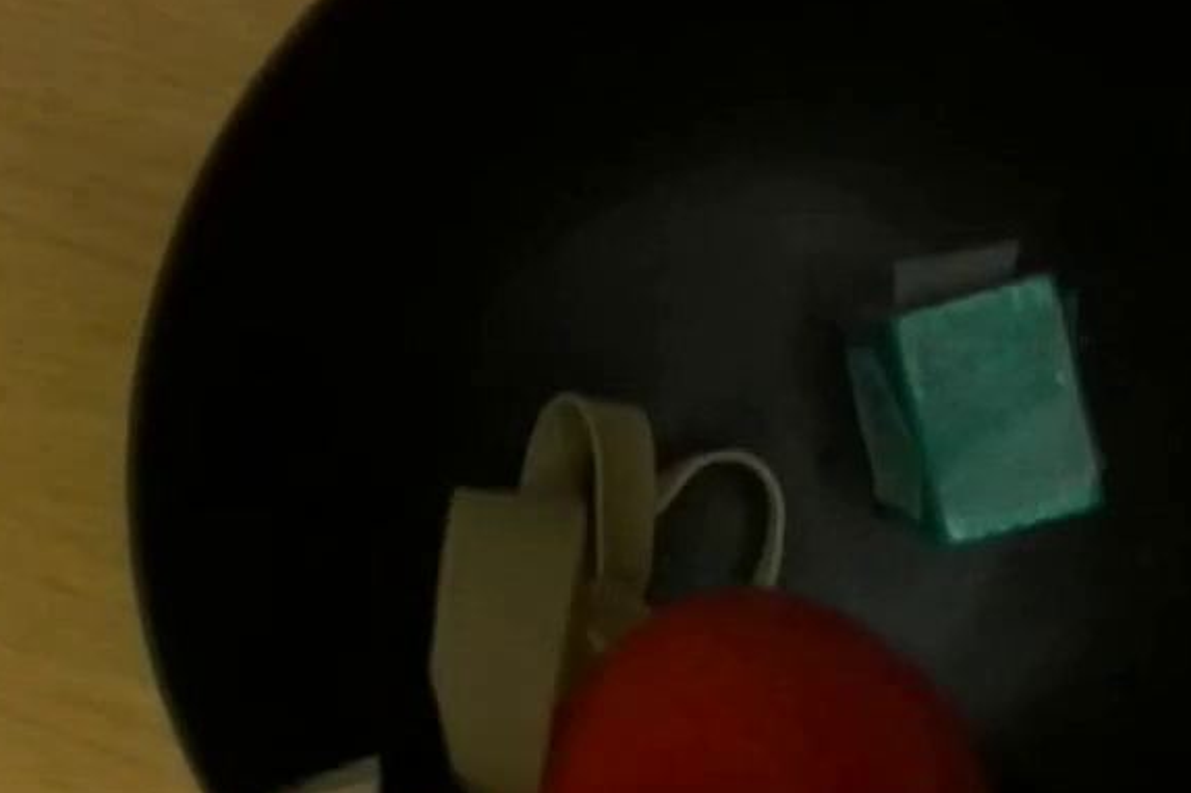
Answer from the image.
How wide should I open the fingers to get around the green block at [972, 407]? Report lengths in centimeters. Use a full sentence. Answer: The span of the green block at [972, 407] from edge to edge is 3.0 cm.
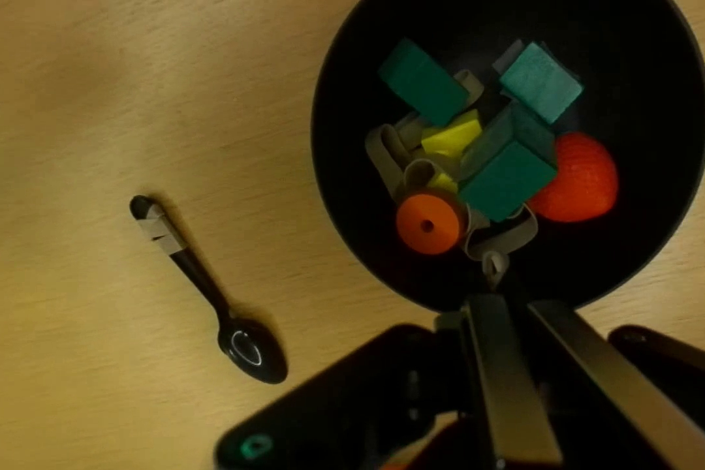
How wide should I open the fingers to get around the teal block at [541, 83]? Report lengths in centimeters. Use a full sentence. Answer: The span of the teal block at [541, 83] from edge to edge is 2.4 cm.
